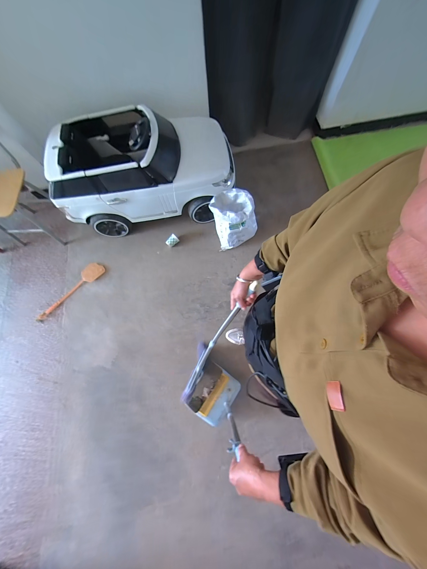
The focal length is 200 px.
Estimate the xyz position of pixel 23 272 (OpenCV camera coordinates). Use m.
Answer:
(-1.453, -0.093, 1.553)

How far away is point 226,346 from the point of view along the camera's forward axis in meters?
1.427

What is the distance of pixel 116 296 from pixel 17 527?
4.498 feet

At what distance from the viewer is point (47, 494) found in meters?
1.179

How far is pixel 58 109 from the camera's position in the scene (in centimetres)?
117.4

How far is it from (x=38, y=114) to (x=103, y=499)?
7.401 ft

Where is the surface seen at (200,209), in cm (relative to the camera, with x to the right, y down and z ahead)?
(-9.1, -53.6, 144.3)

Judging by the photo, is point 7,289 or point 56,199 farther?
point 7,289

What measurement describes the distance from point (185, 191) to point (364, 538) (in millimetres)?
1415

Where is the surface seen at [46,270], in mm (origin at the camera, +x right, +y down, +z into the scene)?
(-1288, -111, 1560)

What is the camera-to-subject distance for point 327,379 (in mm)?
238

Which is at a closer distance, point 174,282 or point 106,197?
point 106,197

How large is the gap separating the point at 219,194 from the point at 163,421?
58.15 inches

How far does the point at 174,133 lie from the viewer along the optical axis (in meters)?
1.294

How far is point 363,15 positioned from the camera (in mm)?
1104

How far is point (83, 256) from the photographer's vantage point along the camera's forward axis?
5.002ft

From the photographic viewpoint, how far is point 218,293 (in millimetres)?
1452

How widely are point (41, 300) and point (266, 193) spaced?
1897 millimetres

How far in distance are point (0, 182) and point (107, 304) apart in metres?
1.059

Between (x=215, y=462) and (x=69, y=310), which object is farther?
(x=69, y=310)

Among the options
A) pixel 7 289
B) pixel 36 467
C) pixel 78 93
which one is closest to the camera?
pixel 78 93

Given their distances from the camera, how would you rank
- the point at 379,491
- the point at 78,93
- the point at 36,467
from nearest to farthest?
1. the point at 379,491
2. the point at 78,93
3. the point at 36,467

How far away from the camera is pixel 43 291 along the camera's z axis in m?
1.512
